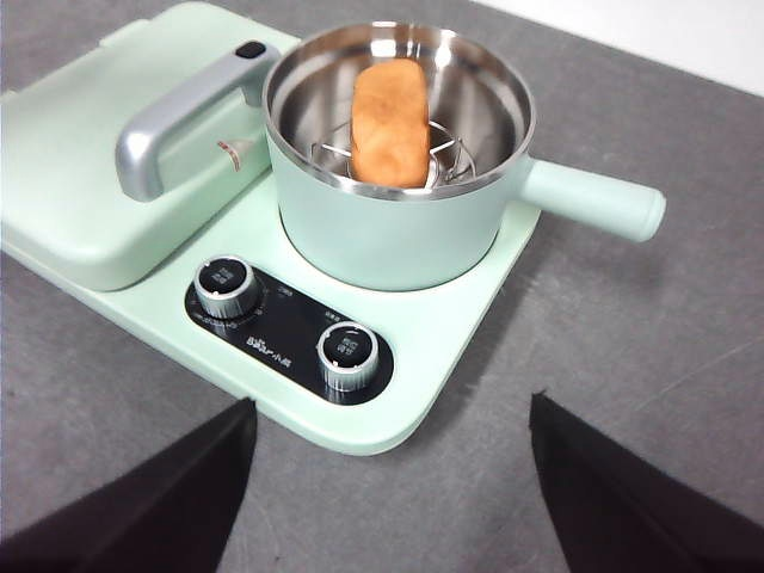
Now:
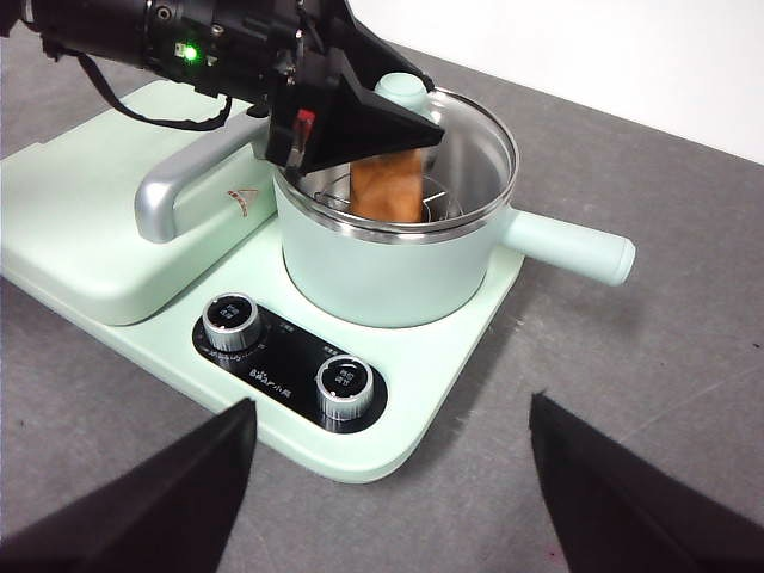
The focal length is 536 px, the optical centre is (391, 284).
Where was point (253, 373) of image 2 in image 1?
[250, 341]
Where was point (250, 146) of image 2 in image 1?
[240, 91]
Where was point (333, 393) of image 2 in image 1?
[335, 363]
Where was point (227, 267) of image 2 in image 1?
[220, 227]
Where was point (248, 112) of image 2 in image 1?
[237, 53]
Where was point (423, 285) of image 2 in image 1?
[431, 246]
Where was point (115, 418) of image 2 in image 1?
[108, 387]
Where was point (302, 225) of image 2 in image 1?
[299, 180]
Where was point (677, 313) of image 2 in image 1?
[701, 270]
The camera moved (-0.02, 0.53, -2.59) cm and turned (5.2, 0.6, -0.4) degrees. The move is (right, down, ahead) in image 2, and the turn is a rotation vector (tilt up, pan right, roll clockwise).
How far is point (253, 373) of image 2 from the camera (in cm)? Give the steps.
Match in image 1: (250, 341)
Lens distortion: small
Without the rotation = (250, 341) rotated by (-5.2, -0.6, 0.4) degrees = (241, 390)
Shift in y = 390 − 373 = 17 px
Pixels from centre = 390 − 284 = 106 px
Depth = (focal length × move down − pixels from centre × move ahead) / shift = (536 × 0.53 − 106 × (-2.59)) / 17 = (284.08 − (-274.54)) / 17 = 558.62 / 17 = 32.9 cm
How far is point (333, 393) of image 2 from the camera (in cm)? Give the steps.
Match in image 1: (335, 363)
Lens distortion: small
Without the rotation = (335, 363) rotated by (-5.2, -0.6, 0.4) degrees = (328, 413)
Shift in y = 413 − 393 = 20 px
Pixels from centre = 413 − 284 = 129 px
Depth = (focal length × move down − pixels from centre × move ahead) / shift = (536 × 0.53 − 129 × (-2.59)) / 20 = (284.08 − (-334.11)) / 20 = 618.19 / 20 = 30.9 cm
